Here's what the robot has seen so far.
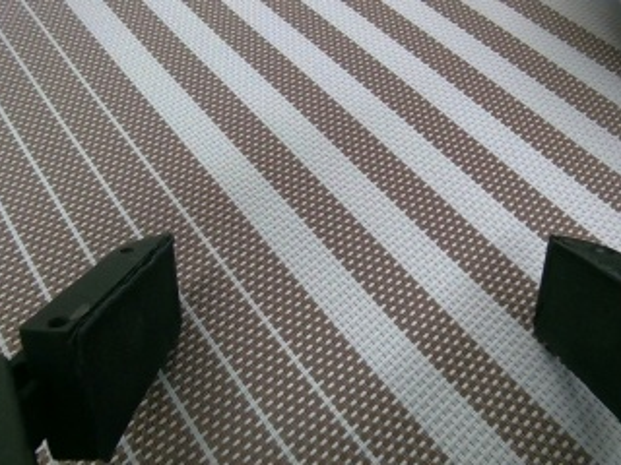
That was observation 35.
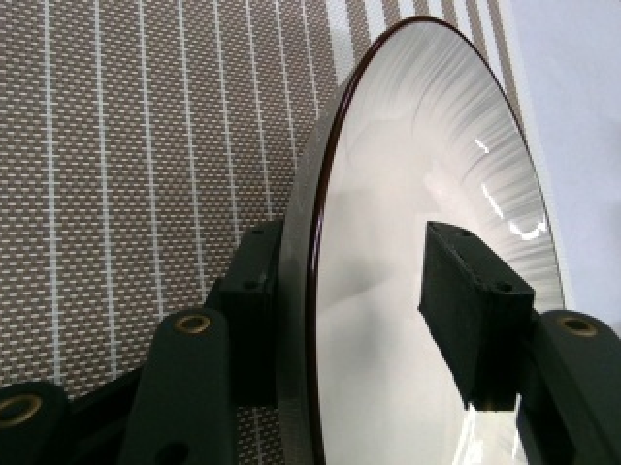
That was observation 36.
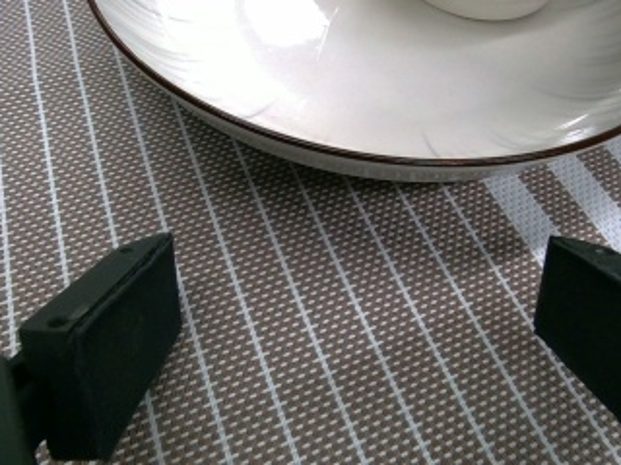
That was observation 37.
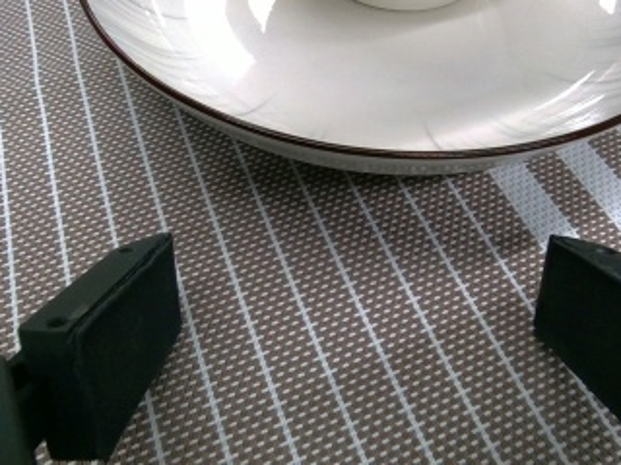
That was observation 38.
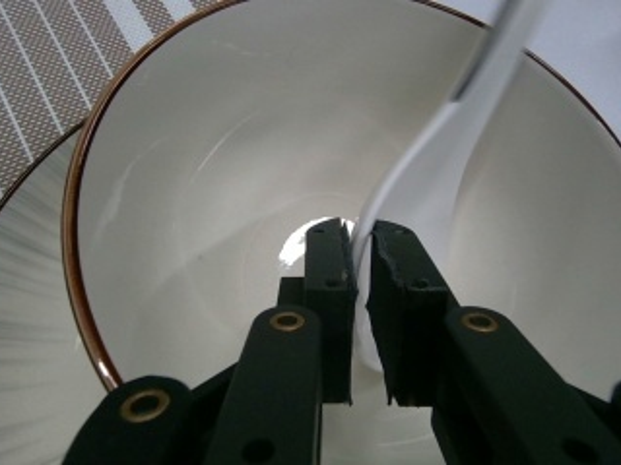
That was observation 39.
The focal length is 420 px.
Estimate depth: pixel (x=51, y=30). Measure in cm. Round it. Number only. 17
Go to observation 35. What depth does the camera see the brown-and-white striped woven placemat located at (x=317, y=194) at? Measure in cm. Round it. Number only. 11
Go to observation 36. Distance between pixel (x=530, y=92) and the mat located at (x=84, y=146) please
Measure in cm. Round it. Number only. 25
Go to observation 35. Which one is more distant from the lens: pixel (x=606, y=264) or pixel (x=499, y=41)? pixel (x=499, y=41)
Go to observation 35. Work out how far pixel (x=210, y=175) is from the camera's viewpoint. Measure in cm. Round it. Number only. 12
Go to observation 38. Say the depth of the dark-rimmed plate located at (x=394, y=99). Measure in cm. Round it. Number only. 12
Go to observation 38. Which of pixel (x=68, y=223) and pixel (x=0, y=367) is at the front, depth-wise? pixel (x=0, y=367)
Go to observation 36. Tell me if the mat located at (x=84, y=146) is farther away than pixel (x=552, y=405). yep
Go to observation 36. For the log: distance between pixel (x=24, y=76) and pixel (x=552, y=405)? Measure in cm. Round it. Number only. 14
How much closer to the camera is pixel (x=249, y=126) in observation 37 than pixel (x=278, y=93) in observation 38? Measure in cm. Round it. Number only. 3
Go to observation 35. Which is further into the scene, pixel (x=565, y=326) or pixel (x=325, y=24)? pixel (x=325, y=24)
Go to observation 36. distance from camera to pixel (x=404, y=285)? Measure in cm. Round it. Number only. 15
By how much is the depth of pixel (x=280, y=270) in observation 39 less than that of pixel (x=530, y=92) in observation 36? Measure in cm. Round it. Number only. 12
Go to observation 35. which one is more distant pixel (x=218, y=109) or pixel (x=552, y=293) pixel (x=218, y=109)
